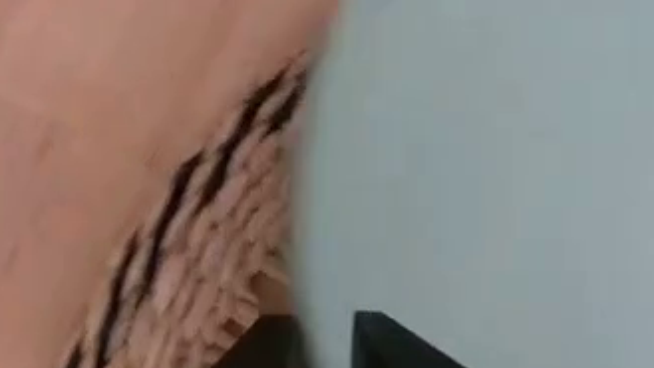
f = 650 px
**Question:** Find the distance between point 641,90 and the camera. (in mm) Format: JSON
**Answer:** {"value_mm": 165}

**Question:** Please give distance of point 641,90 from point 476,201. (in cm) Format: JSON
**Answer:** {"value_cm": 5.3}

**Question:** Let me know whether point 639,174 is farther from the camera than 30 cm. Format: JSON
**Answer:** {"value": false}

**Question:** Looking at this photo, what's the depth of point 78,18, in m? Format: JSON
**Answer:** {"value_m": 0.139}

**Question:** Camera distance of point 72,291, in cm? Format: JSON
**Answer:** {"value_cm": 13.8}

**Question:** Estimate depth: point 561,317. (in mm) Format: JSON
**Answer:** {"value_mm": 159}

